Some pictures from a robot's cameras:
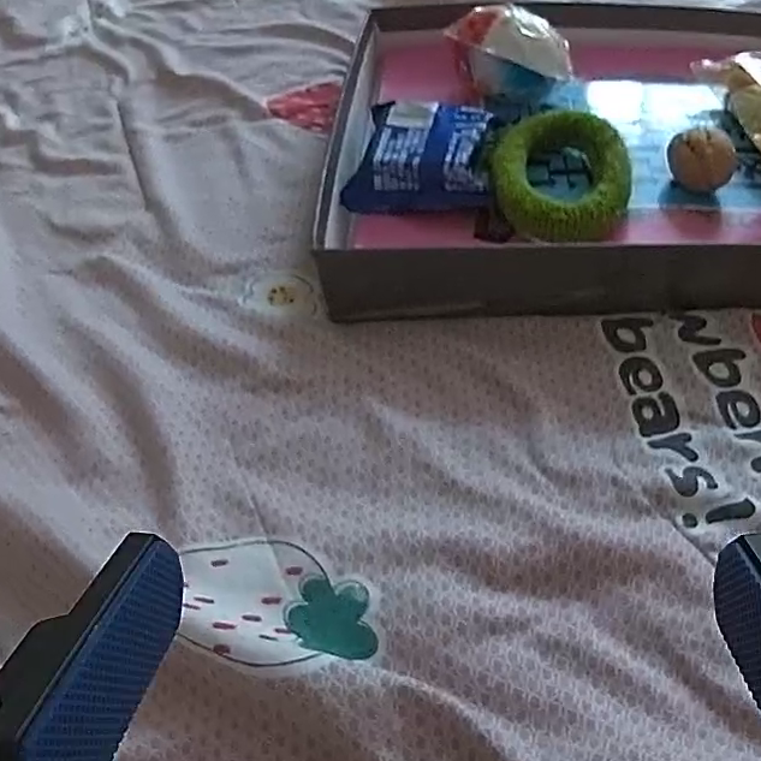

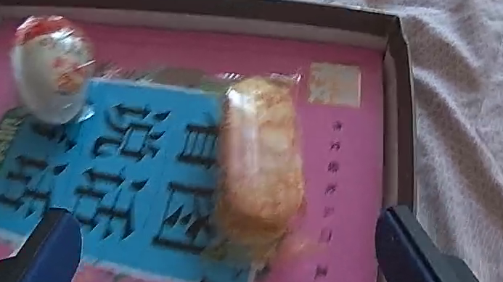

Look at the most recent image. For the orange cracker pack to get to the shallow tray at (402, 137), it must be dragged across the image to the right.
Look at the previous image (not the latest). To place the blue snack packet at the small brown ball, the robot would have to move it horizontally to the right in the image.
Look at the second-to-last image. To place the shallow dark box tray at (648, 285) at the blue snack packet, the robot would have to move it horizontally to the left in the image.
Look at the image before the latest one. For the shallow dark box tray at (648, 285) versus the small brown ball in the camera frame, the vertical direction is down.
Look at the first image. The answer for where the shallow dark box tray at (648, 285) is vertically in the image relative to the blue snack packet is down.
